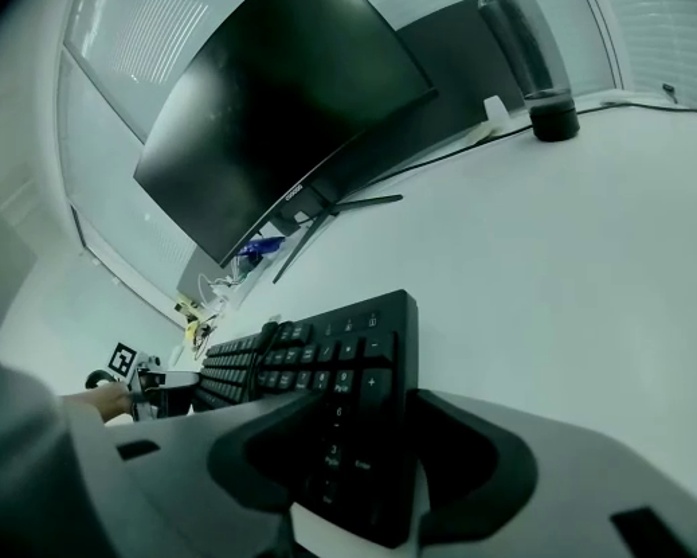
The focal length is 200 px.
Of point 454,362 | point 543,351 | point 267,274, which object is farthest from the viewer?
point 267,274

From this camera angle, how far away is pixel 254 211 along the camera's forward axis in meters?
0.413

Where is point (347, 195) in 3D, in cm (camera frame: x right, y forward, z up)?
(-0.5, 49.2, 20.9)

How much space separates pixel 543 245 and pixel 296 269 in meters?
0.406

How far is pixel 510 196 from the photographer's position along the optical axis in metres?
0.166

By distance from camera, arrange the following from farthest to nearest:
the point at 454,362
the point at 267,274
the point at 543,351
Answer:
the point at 267,274 → the point at 454,362 → the point at 543,351

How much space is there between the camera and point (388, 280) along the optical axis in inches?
8.45

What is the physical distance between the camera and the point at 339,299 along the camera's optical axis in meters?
0.255

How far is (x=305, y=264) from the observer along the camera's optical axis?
1.337 feet

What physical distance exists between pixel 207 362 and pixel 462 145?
576mm

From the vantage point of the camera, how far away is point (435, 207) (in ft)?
0.794

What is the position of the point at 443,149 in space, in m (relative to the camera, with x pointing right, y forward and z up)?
(0.185, 0.344, 0.262)

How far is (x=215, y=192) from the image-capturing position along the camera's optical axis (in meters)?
0.392

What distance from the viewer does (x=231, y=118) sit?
0.300m

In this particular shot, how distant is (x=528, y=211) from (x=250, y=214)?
47.5 cm

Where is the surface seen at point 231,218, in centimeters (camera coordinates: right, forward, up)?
(-26.7, 42.7, 13.8)

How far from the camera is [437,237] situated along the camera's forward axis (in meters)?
0.205

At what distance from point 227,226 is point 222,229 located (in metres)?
0.020

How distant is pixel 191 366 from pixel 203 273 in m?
0.519

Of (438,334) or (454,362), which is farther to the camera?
(438,334)

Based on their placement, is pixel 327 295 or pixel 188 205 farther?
pixel 188 205

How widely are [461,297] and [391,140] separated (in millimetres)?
396

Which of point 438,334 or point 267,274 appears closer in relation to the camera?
point 438,334
